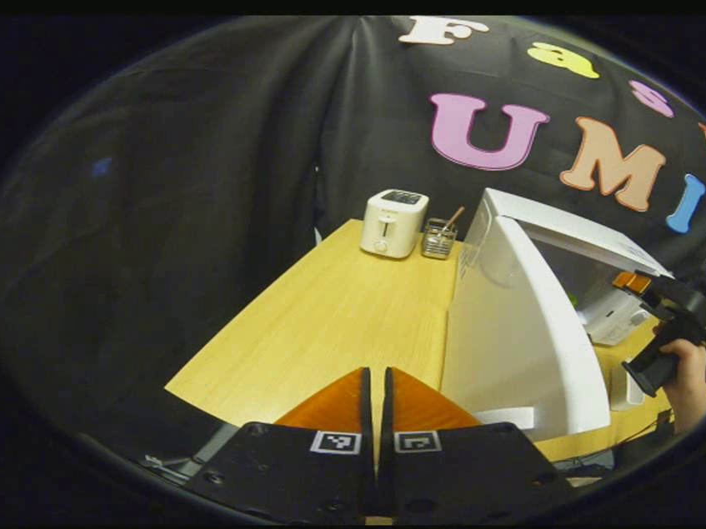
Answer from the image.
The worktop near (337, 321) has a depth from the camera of 45.6 centimeters.
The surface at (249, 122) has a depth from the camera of 49.3 centimeters.
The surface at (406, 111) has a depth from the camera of 62.1 centimeters.
